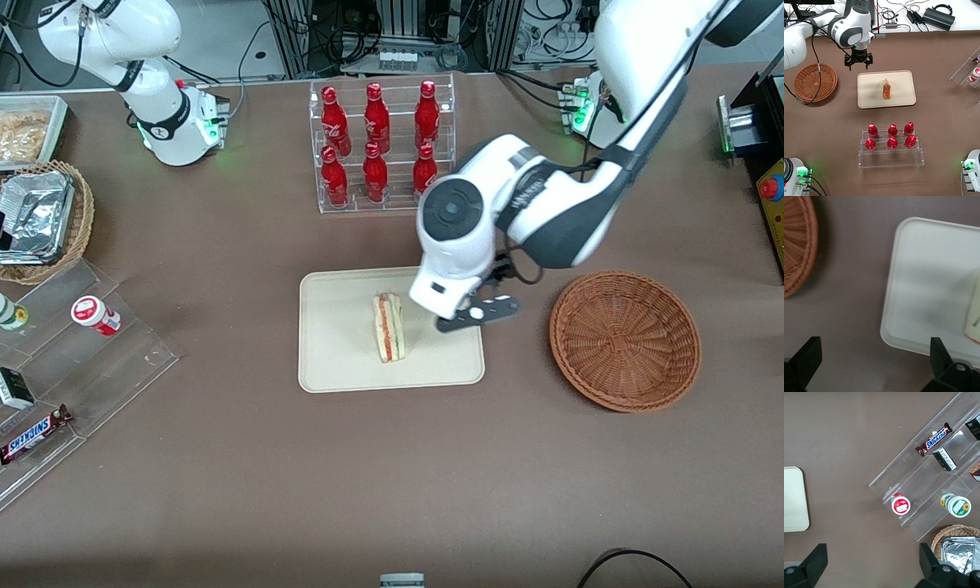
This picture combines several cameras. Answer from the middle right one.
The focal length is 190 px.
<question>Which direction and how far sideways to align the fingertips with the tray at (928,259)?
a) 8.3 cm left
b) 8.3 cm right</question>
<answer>b) 8.3 cm right</answer>
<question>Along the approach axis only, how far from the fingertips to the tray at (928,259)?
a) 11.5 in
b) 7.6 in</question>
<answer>b) 7.6 in</answer>
